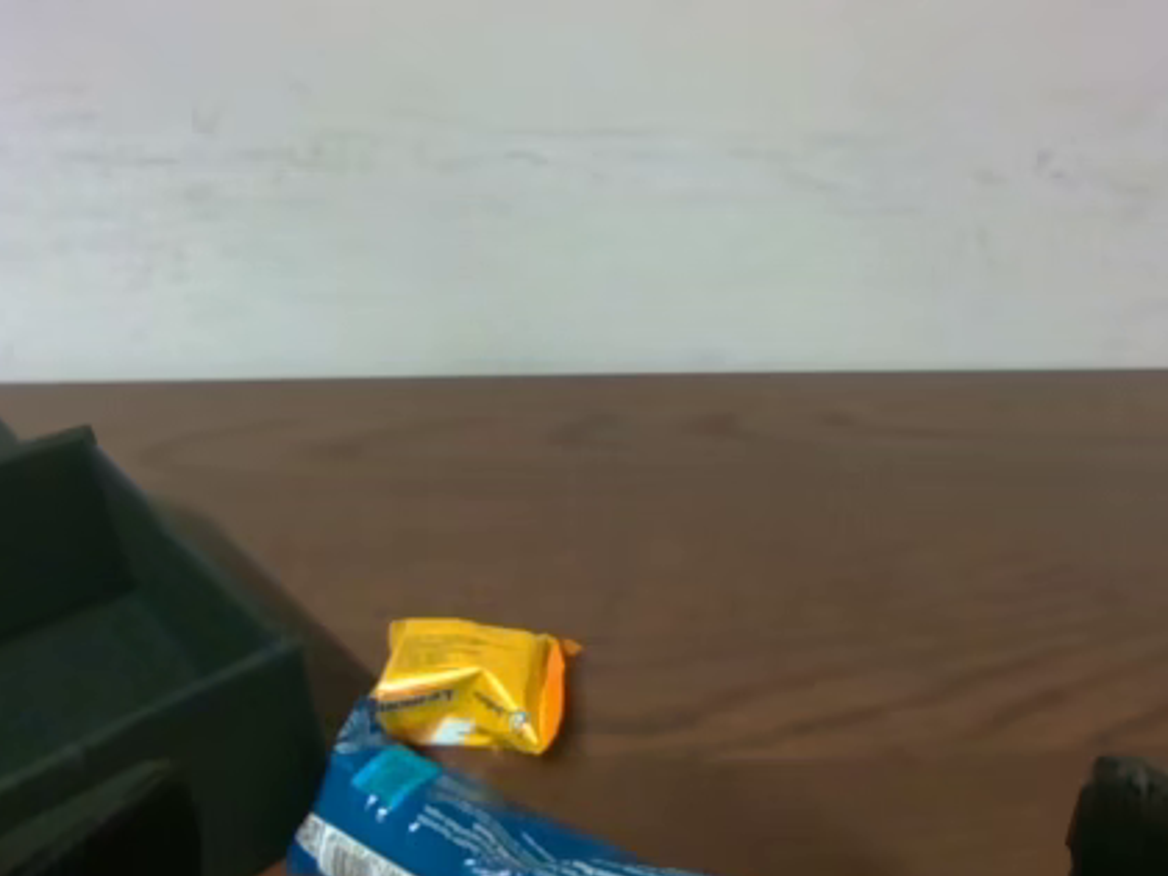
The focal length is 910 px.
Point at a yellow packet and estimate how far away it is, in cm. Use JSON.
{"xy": [465, 693], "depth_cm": 30.8}
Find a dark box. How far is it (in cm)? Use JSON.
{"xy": [4, 643], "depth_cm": 36.7}
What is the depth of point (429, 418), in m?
0.55
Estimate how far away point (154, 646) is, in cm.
36.6
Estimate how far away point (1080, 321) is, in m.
0.61
